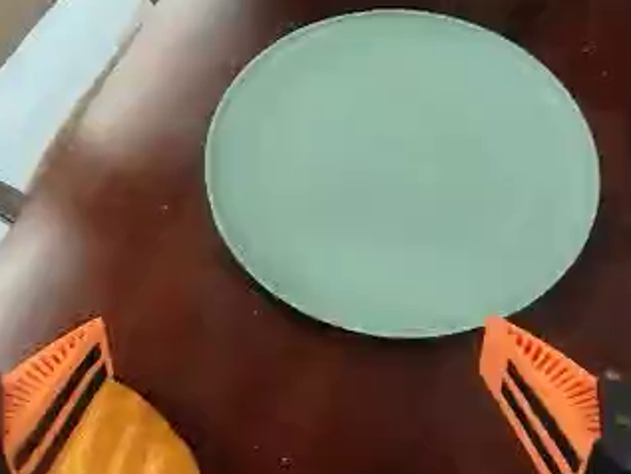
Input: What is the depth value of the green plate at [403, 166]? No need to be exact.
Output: 13 in
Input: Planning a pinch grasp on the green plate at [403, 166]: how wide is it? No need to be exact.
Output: 10 in
